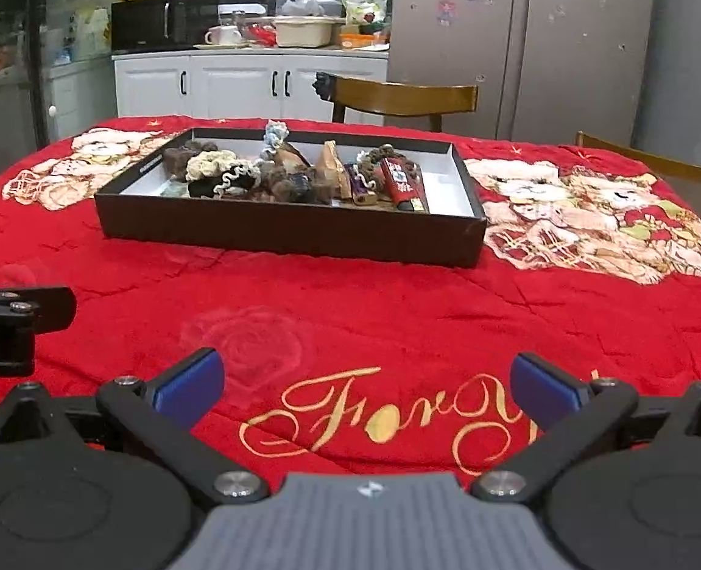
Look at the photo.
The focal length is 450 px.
| lens-to-spot at (625,346) distance | 25.7 centimeters |
| the spot at (625,393) z-depth | 7.9 centimeters |
| direct distance the spot at (625,346)–the spot at (435,190) | 25.8 centimeters |
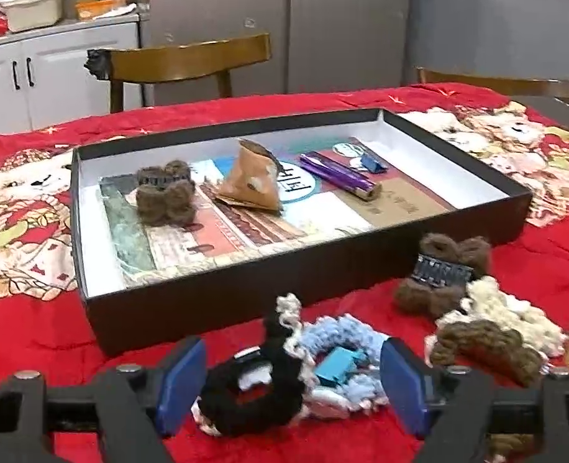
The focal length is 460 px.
| lens-to-spot at (59,187) distance | 39.7 centimeters |
| the spot at (36,127) z-depth | 158.0 centimeters |
| direct distance the spot at (59,187)–the spot at (91,92) | 139.5 centimeters |
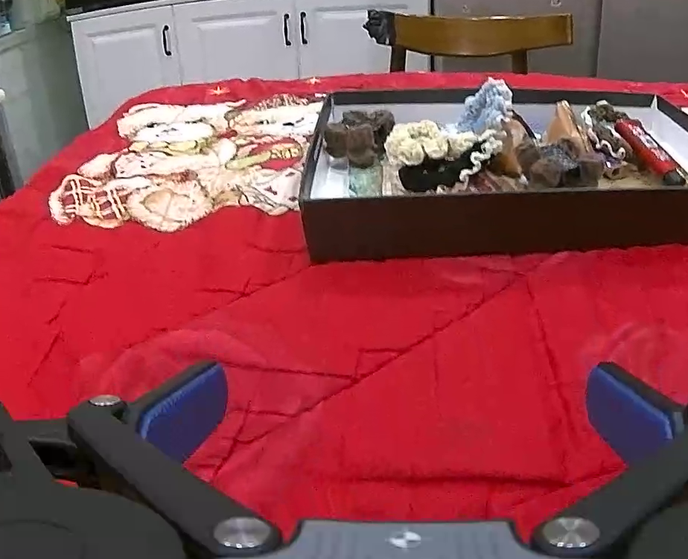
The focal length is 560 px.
| lens-to-spot at (654,457) distance | 7.2 centimeters |
| the spot at (88,229) z-depth | 37.9 centimeters |
| direct distance the spot at (642,64)–the spot at (234,167) | 140.0 centimeters |
